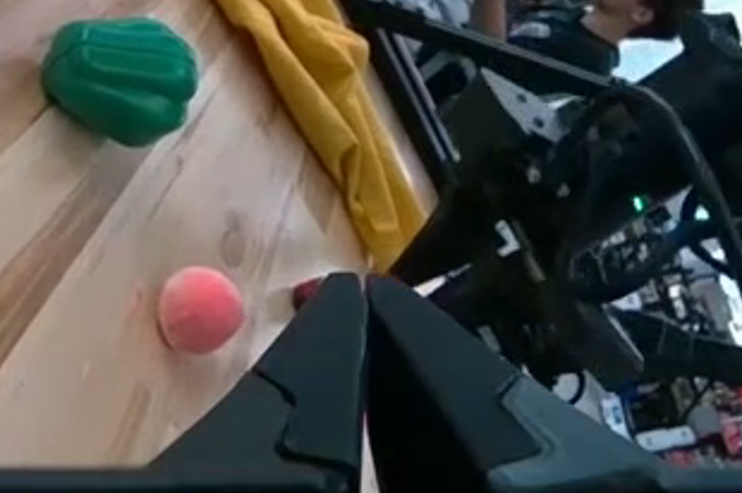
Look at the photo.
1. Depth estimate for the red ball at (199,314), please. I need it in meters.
0.301 m from the camera.
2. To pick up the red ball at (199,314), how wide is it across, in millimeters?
Approximately 33 mm.
